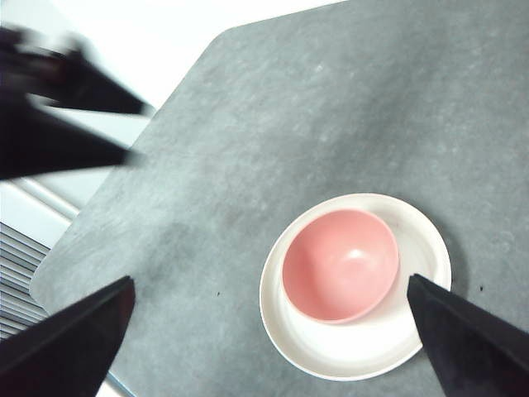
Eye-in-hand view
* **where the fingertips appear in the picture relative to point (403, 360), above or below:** above
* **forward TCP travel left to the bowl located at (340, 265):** 25.4 cm
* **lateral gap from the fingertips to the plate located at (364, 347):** right by 8.8 cm
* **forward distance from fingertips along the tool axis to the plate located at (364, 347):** 17.4 cm
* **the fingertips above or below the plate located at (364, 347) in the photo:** above
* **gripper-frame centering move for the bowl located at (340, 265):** right by 7.7 cm; down by 14.8 cm
